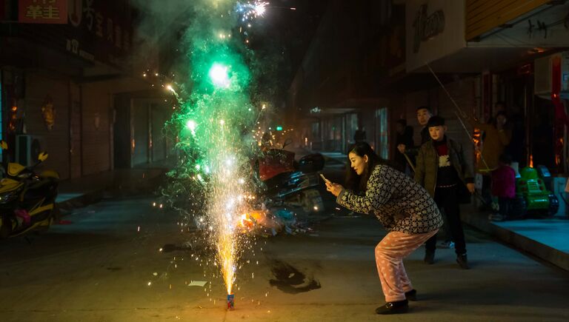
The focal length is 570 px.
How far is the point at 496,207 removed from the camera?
30.3 ft

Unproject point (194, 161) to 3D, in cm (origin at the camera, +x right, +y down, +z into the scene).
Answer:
(-237, 0, 1490)

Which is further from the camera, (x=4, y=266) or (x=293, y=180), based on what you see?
(x=293, y=180)

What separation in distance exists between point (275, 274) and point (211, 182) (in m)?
5.42

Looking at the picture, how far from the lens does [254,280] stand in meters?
5.96

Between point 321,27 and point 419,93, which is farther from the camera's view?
point 321,27

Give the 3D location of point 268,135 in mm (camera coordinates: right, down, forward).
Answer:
(-425, -692, 15109)

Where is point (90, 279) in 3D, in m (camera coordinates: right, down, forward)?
(-2.09, 1.27, 6.07)

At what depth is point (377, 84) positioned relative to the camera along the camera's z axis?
19.3 metres

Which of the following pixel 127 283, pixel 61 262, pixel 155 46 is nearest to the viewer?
pixel 127 283

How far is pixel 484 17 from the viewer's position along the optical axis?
329 inches

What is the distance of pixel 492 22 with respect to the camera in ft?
26.5

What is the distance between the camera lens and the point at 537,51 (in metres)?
9.27

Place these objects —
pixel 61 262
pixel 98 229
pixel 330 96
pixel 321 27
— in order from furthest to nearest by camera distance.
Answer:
pixel 321 27 > pixel 330 96 > pixel 98 229 > pixel 61 262

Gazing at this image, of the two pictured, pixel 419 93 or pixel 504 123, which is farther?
pixel 419 93

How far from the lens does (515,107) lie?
11.3 m

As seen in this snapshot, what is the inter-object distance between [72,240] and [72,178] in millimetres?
10368

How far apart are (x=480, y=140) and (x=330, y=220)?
4.04 metres

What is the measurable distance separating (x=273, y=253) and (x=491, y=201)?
4.40 metres

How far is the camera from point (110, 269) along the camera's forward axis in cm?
649

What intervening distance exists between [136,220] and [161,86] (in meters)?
13.7

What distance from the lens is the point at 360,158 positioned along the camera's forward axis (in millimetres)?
4590

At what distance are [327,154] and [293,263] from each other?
30.4m
